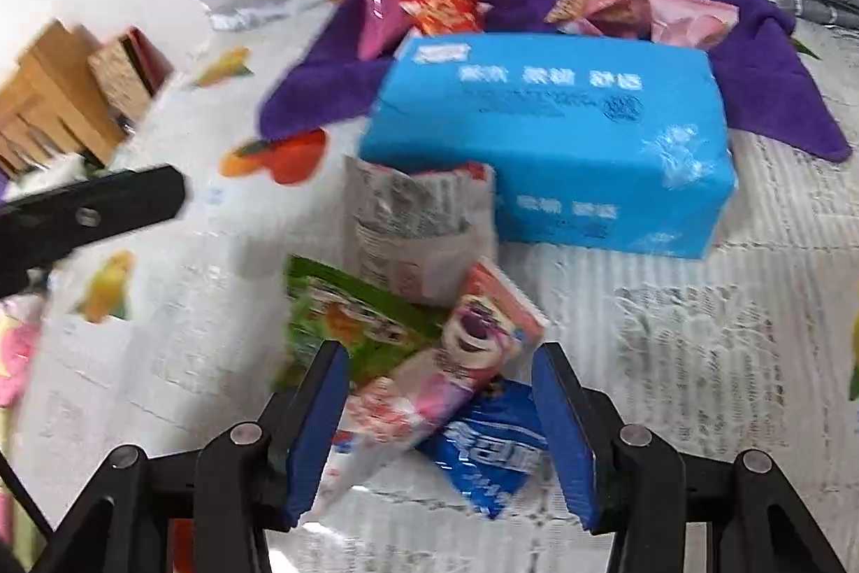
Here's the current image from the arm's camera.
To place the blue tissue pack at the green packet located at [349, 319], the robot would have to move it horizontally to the left in the image.
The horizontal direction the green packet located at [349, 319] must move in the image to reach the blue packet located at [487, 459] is right.
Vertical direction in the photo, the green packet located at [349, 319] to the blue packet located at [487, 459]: down.
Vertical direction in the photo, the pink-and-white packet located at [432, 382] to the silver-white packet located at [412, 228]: up.
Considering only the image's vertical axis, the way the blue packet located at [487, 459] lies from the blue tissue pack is down.
